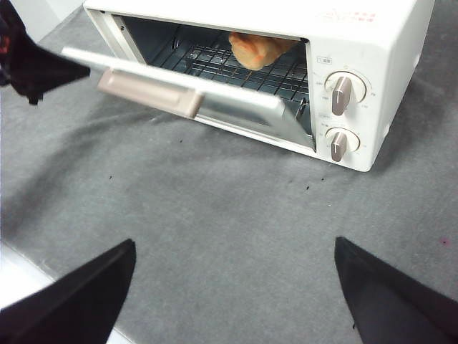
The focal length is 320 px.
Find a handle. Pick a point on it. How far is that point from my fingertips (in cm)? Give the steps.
Where the fingertips would meet: at (237, 248), depth ≈ 12.3 cm
Handle: at (182, 102), depth ≈ 33.0 cm
Forward = object depth - fingertip depth = 33.0 - 12.3 = 20.7 cm
Right of the fingertips ≈ -5.5 cm
Down from the fingertips ≈ -10.0 cm
Total distance = sqrt(forward^2 + right^2 + down^2) = sqrt(20.7^2 + (-5.5)^2 + (-10.0)^2) = 23.6 cm
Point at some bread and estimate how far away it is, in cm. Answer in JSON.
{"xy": [255, 51], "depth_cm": 35.7}
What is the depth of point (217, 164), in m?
0.467
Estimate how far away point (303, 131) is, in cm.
38.0
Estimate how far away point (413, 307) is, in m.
0.076
